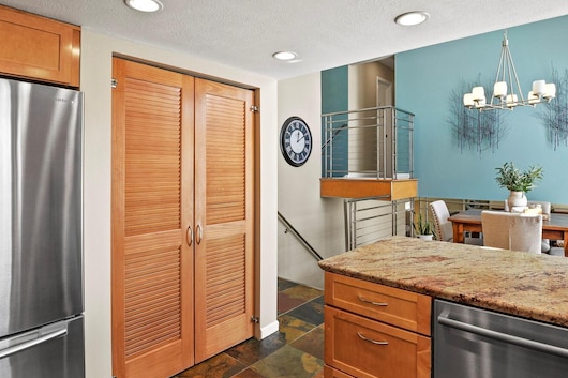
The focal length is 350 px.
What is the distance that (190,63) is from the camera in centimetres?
240

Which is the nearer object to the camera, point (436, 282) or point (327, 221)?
point (436, 282)

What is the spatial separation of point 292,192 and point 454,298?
365 cm

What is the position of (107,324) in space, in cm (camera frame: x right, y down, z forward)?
(-104, 80, 209)

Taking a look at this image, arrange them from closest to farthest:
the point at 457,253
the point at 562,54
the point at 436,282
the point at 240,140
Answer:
1. the point at 436,282
2. the point at 457,253
3. the point at 240,140
4. the point at 562,54

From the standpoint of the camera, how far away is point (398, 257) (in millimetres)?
1830

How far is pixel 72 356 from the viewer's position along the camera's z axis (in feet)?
6.18

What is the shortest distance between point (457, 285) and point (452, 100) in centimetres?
517

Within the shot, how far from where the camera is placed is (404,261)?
1746mm

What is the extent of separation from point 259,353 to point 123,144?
1890 millimetres

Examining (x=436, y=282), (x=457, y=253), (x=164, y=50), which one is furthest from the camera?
(x=164, y=50)

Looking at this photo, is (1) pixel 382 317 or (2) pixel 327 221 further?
(2) pixel 327 221

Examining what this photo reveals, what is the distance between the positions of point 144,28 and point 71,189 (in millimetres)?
965

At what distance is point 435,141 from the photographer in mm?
5922

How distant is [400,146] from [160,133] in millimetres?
4975

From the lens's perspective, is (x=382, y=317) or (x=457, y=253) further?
(x=457, y=253)

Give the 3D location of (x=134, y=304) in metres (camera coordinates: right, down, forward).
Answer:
(-0.95, 0.73, 2.25)

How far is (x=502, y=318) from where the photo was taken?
122 cm

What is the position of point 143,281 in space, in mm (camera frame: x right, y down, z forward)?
(-909, 592, 2282)

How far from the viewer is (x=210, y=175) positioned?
2.62 m

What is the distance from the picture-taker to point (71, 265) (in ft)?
6.12

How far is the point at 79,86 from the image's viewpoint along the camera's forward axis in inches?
75.3

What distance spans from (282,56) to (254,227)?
1.41 m
